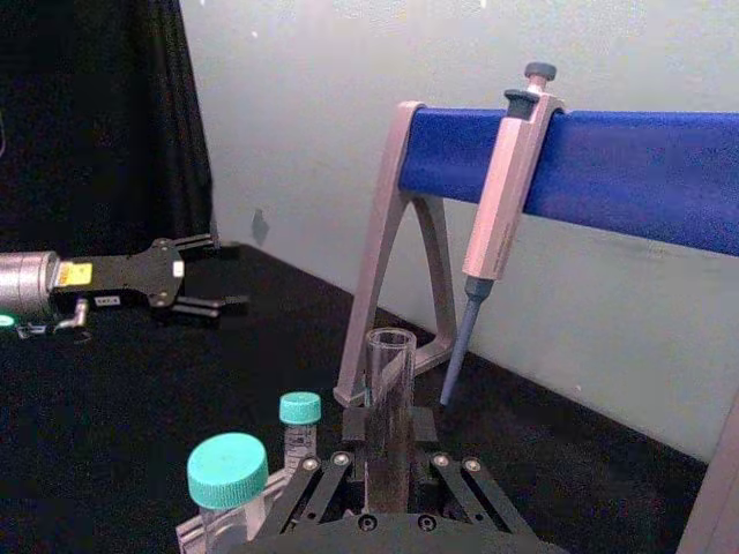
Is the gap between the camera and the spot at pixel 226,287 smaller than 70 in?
yep
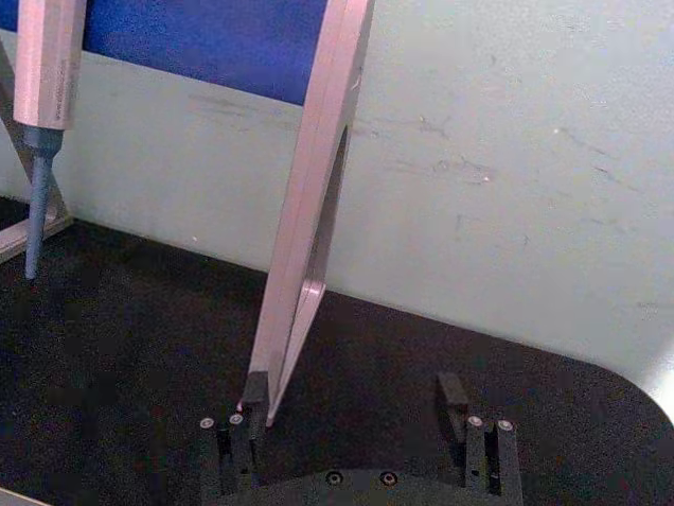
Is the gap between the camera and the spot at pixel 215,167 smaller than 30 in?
yep
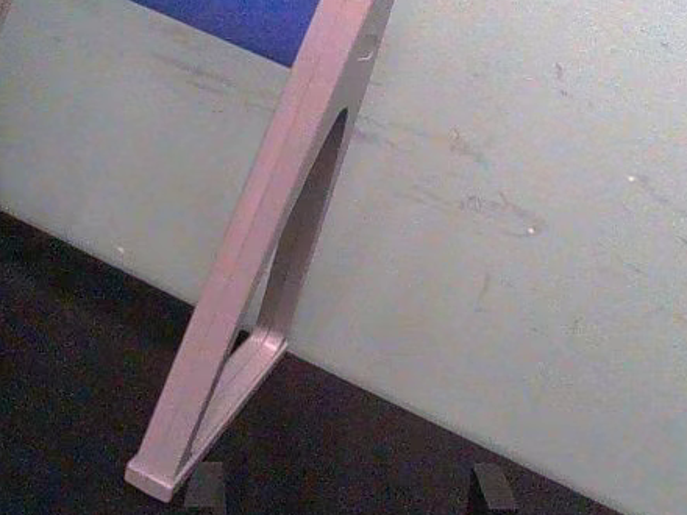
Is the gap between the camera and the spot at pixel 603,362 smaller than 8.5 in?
nope
